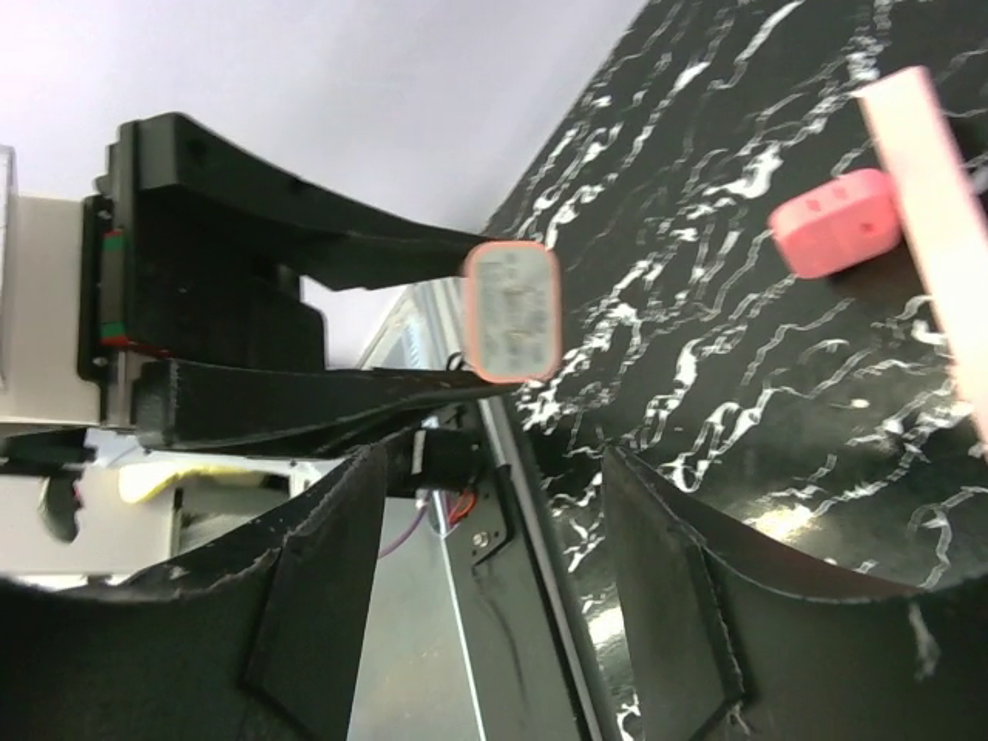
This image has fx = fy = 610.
Swinging the camera to the left, is the pale pink plug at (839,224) lost from view earlier or later than the middle of the current shot?
(A) earlier
(B) later
-> A
If the robot grabbed at the view's centre and missed the pink power strip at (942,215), which way should the next attempt move, left or right?
(A) left
(B) right
-> B
Scanning sideways across the image, starting from which edge, left or right, would the pink power strip turn up later?
(A) right
(B) left
-> B
